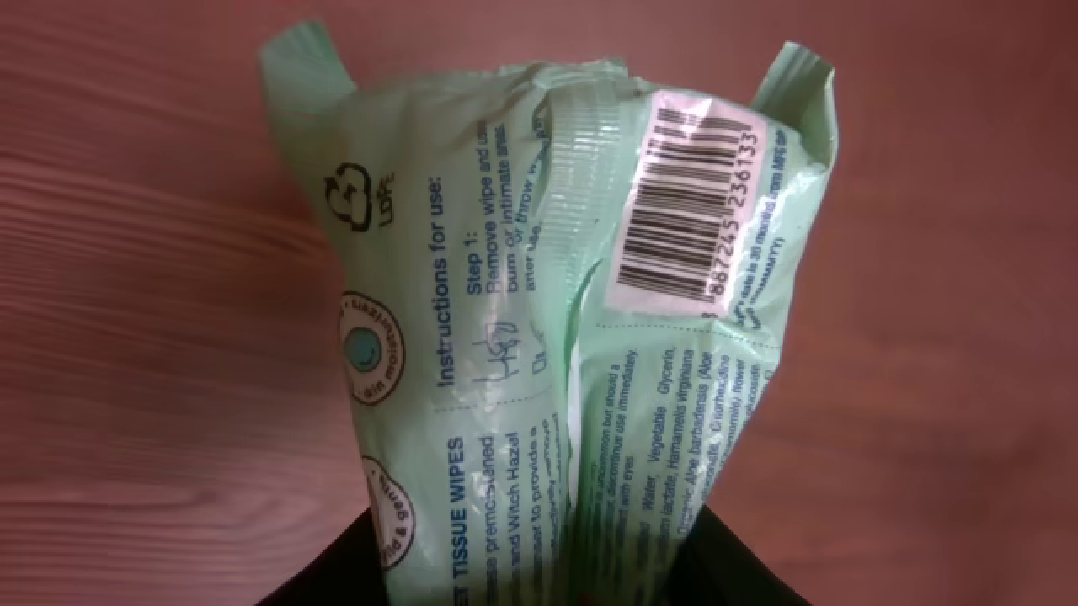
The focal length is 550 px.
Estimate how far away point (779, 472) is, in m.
0.405
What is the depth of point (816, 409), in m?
0.403
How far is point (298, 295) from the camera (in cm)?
30.5
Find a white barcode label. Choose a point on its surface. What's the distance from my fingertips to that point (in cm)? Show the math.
Where the fingertips would meet: pixel (535, 498), depth ≈ 9.5 cm
White barcode label: pixel (691, 202), depth ≈ 6.8 cm
Ahead = object depth − fingertip depth = 6.8 − 9.5 = -2.7 cm
Right of the fingertips ≈ 2.0 cm
Down from the fingertips ≈ -4.6 cm
Distance = √(ahead² + right² + down²) = √((-2.7)² + 2.0² + (-4.6)²) = 5.7 cm
